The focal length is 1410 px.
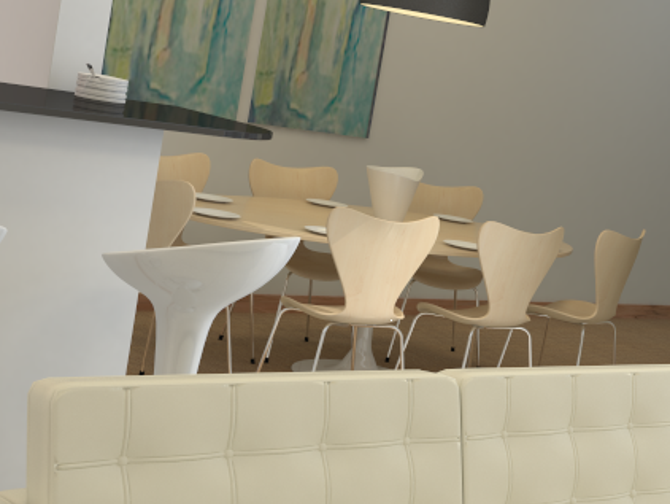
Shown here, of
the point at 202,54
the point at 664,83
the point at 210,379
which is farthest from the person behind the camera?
the point at 664,83

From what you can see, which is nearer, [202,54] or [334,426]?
[334,426]

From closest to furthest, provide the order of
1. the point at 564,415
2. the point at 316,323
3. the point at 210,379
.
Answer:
the point at 210,379 → the point at 564,415 → the point at 316,323

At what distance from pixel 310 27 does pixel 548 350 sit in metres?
2.29

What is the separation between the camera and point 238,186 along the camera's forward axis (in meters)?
7.64

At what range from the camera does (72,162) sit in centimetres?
355

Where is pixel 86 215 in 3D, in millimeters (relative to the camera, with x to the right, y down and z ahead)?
(-610, -92, 3604)

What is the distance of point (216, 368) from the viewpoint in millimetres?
6412

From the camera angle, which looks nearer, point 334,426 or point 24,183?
point 334,426

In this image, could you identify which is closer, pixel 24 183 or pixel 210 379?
pixel 210 379

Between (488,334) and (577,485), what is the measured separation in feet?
18.5

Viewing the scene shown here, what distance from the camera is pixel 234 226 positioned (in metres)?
5.71

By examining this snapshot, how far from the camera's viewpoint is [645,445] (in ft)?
9.25

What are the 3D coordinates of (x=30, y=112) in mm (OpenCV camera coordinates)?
(-691, -323, 3342)

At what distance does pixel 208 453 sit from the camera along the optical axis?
218 centimetres

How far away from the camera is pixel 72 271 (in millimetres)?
3613

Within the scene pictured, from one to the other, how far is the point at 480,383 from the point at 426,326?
18.8 ft

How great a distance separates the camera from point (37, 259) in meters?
3.55

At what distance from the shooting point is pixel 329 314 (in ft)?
18.0

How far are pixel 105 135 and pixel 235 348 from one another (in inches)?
132

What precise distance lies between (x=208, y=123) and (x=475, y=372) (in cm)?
151

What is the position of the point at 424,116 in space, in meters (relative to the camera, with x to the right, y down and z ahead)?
(0.53, -0.80, 8.32)

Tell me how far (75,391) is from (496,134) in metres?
6.85
